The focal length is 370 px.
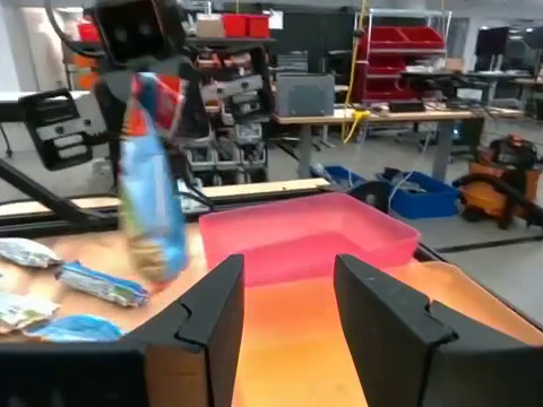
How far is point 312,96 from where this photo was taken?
2235 millimetres

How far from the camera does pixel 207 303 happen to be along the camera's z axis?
0.234 ft

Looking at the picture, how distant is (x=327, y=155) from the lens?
12.523 feet

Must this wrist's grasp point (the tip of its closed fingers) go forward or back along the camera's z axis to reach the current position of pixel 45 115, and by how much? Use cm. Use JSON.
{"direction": "forward", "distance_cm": 14.9}

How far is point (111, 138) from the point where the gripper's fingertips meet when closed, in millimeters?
209

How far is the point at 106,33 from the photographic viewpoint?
26.3 cm

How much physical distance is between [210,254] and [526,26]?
598.9 cm

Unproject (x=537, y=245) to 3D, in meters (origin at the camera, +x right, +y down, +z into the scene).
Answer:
(1.639, 0.262, 2.312)

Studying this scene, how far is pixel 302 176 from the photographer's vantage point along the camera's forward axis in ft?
9.122

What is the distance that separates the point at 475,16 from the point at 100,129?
5.842 m

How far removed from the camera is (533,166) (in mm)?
2393

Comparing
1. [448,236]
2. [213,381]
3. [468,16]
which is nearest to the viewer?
[213,381]

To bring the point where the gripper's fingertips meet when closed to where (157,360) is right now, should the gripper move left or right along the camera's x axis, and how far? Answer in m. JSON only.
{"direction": "left", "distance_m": 0.017}

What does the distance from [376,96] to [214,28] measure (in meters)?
2.615

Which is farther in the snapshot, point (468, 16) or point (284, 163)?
point (468, 16)

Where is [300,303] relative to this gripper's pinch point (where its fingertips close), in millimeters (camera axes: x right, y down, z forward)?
(23, 83, 265)

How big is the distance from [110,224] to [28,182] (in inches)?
5.55

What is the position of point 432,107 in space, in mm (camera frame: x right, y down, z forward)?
(1155, -687, 2679)

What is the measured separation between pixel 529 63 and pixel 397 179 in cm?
355.1

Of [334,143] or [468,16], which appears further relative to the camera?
[468,16]

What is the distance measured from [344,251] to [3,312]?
0.450 metres

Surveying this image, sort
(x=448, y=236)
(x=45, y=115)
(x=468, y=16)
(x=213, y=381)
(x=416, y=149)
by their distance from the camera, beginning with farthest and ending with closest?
(x=468, y=16) → (x=416, y=149) → (x=448, y=236) → (x=45, y=115) → (x=213, y=381)

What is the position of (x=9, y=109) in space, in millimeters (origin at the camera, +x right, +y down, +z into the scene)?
(-2496, -901, 3351)

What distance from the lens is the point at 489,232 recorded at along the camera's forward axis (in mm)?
2487

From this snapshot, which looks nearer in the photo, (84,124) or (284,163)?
(84,124)

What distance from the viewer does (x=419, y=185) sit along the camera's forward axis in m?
2.899

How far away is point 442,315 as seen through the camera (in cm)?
6.9
